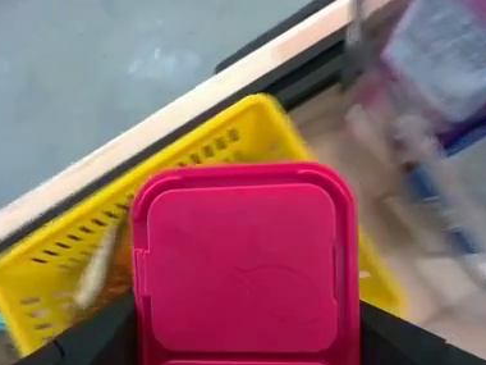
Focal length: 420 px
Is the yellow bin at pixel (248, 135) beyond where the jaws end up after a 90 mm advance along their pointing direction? yep
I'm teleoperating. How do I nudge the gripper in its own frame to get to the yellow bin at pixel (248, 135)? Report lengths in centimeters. Move the gripper 1.3 cm to the right, 3.2 cm up and 11.0 cm forward.
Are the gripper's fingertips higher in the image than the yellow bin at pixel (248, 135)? Nope.
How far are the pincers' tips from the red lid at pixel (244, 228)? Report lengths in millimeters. 32 mm in a straight line.
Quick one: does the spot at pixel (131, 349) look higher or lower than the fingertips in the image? The spot at pixel (131, 349) is lower in the image.
